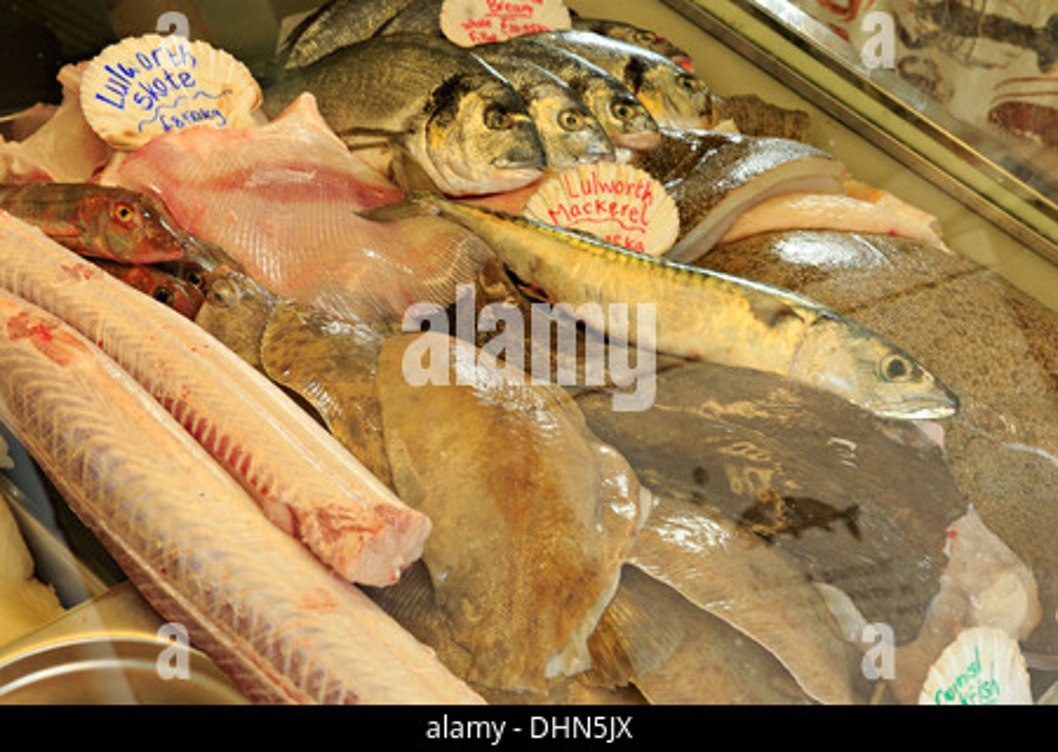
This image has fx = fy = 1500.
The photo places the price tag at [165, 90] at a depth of 39.4 inches.
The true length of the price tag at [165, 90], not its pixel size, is 4.6 inches.
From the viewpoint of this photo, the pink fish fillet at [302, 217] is 36.1 inches away.
